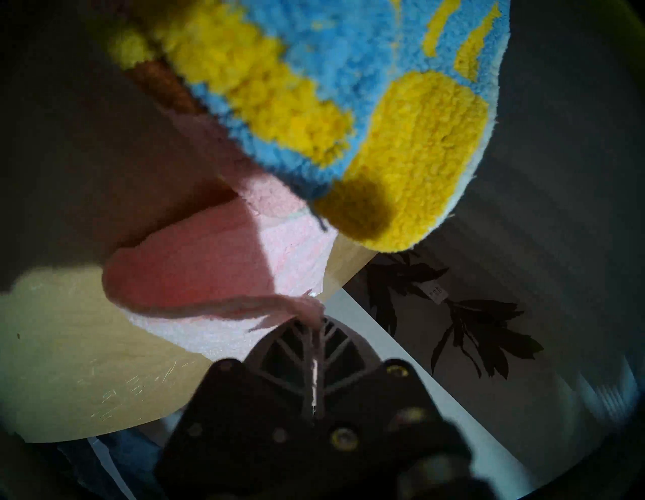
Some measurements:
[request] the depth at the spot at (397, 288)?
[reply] 122.4 centimeters
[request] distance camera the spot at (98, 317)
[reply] 11.3 centimeters
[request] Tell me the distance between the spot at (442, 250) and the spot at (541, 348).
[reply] 66.5 centimeters
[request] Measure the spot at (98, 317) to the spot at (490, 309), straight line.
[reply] 134.6 centimeters
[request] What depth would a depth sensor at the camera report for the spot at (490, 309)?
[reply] 105.9 centimeters
